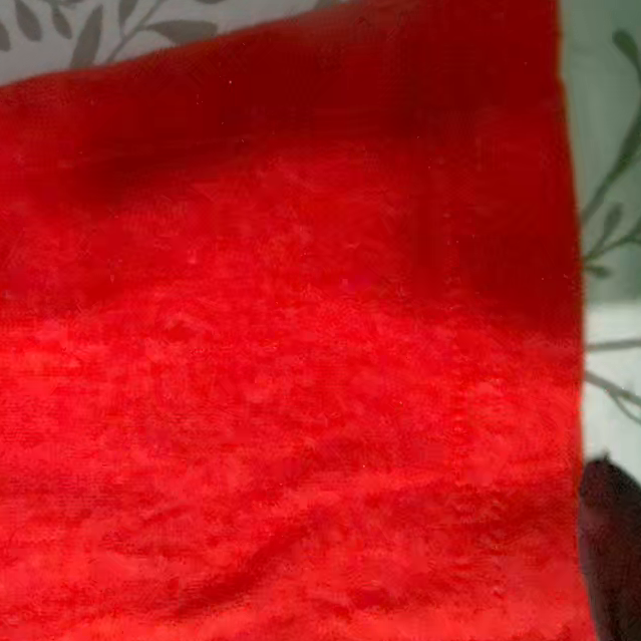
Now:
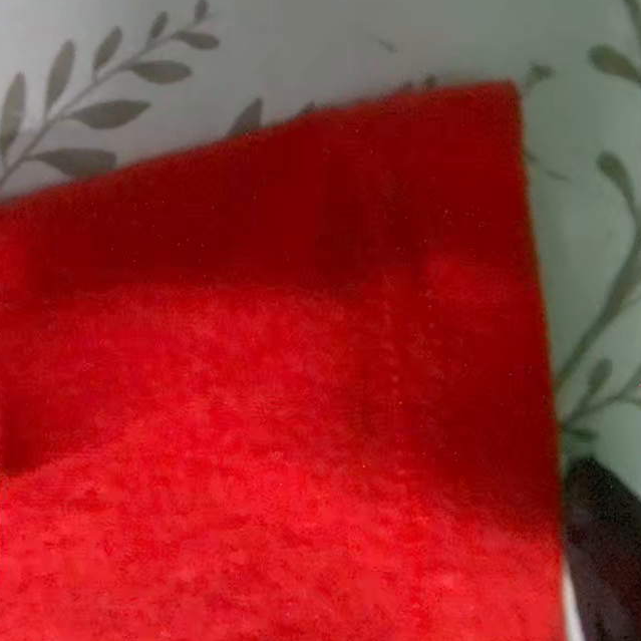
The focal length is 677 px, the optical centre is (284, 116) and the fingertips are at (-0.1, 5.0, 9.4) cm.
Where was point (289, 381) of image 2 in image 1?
[359, 217]
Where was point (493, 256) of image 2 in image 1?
[530, 111]
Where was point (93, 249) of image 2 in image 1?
[195, 104]
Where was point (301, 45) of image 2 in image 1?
out of view
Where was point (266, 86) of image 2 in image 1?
out of view
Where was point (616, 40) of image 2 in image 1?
out of view
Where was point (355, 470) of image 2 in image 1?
[411, 294]
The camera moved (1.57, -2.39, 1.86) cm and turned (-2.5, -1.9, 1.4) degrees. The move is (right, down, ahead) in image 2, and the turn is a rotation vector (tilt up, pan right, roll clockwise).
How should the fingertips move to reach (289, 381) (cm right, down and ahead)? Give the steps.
Match in image 1: (359, 217)
Lens distortion: small
Without the rotation = (359, 217) rotated by (2.5, 1.9, -1.4) degrees = (383, 185)
Disparity in y = 185 - 381 = -196 px
Pixels from centre = 185 - 116 = 69 px
Depth = (focal length * move down - pixels from centre * move ahead) / disparity = (677 * (-2.39) - 69 * 1.86) / (-196) = (-1618.03 - 128.34) / (-196) = -1746.37 / (-196) = 8.9 cm
Right of the camera ~ 0.1 cm
Down from the camera ~ 3.3 cm
From the fingertips = (right, down, depth) - fingertips = (0.1, 3.3, 8.9) - (-0.1, 5.0, 9.4) = (0.2, -1.7, -0.5) cm
If I closed now, would that point be between the fingertips? no
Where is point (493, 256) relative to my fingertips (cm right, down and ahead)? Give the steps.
Match in image 1: (530, 111)
Lens distortion: small
Without the rotation = (530, 111) rotated by (2.5, 1.9, -1.4) degrees = (556, 75)
Disparity in y = 75 - 256 = -181 px
Pixels from centre = 75 - 116 = -41 px
Depth = (focal length * move down - pixels from centre * move ahead) / disparity = (677 * (-2.39) - (-41) * 1.86) / (-181) = (-1618.03 - (-76.26)) / (-181) = -1541.77 / (-181) = 8.5 cm
Right of the camera = (x - centre x) * depth / focal length = (493 - 284) * 8.5 / 677 = 2.6 cm
Down from the camera = (y - centre y) * depth / focal length = (256 - 116) * 8.5 / 677 = 1.8 cm
From the fingertips = (right, down, depth) - fingertips = (2.6, 1.8, 8.5) - (-0.1, 5.0, 9.4) = (2.7, -3.2, -0.9) cm
If I closed now, would that point be between the fingertips? no
